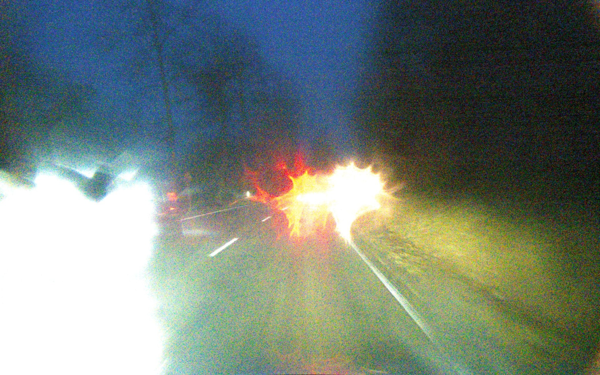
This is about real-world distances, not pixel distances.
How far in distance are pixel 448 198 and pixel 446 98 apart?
1169cm

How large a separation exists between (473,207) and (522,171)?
12.1ft

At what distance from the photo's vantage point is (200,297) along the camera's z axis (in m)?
6.82

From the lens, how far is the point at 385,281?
27.5 feet

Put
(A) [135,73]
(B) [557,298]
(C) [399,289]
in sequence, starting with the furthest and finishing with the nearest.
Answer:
1. (A) [135,73]
2. (C) [399,289]
3. (B) [557,298]

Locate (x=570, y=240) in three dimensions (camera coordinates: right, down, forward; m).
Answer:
(4.02, 0.80, 7.63)

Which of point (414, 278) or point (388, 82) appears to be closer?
point (414, 278)

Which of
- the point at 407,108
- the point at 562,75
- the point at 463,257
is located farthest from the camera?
the point at 407,108

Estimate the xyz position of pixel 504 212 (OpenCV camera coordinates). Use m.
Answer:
(4.41, 0.58, 11.12)

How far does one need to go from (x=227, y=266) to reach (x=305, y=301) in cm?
293

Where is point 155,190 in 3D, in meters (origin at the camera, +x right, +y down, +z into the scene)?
(-3.40, 0.13, 11.47)

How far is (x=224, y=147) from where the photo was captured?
5401 cm

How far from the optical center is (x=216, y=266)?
9757 mm

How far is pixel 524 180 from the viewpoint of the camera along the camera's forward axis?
606 inches

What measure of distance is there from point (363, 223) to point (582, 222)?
34.7 feet

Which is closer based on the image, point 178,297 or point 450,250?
point 178,297

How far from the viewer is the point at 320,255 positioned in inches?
447

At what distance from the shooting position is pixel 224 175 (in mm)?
54053

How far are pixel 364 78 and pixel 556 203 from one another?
26063 millimetres

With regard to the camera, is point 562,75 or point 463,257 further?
point 562,75

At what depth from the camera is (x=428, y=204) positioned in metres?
16.9

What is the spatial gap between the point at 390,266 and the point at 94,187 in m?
5.89

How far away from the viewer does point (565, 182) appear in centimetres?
1179
